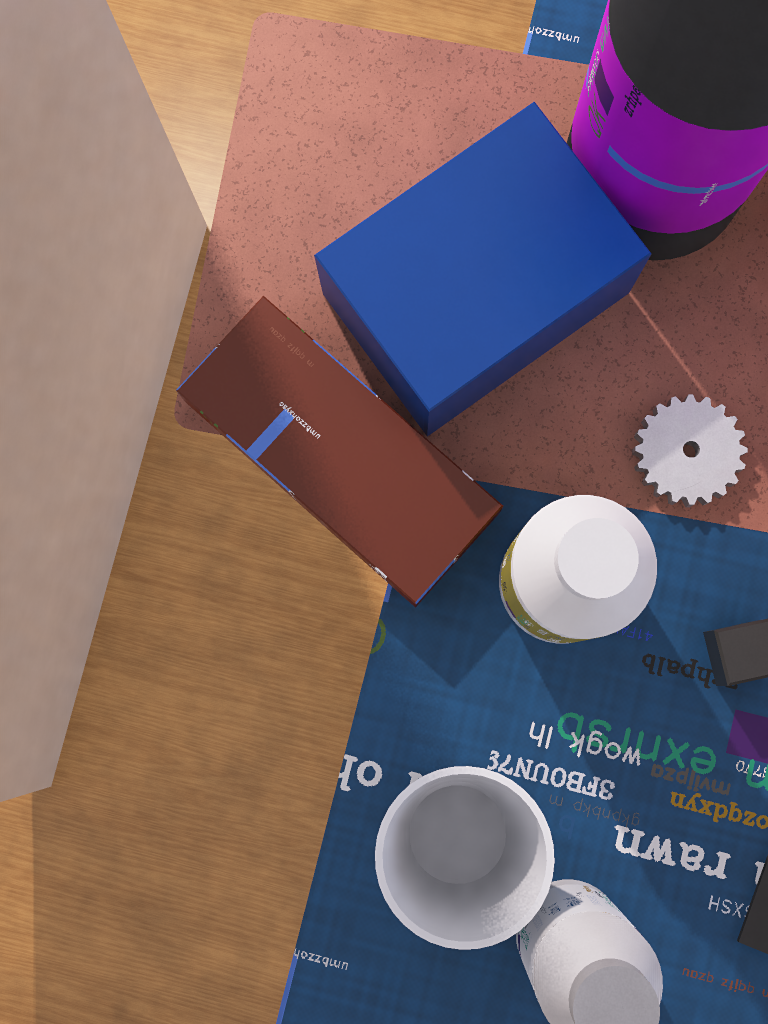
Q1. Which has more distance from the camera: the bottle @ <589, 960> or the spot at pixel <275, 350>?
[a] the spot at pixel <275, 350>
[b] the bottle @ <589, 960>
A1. [a] the spot at pixel <275, 350>

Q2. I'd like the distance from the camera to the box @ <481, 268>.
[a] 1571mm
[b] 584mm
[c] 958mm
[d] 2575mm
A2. [b] 584mm

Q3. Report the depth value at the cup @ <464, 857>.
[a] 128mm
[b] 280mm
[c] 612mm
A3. [c] 612mm

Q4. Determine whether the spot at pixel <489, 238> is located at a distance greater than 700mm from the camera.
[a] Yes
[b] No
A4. [b] No

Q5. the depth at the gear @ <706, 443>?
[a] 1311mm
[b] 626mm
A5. [b] 626mm

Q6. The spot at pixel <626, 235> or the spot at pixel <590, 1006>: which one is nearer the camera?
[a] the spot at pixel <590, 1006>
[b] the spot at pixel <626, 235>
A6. [a] the spot at pixel <590, 1006>

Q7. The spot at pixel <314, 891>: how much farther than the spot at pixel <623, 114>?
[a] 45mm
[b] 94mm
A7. [b] 94mm

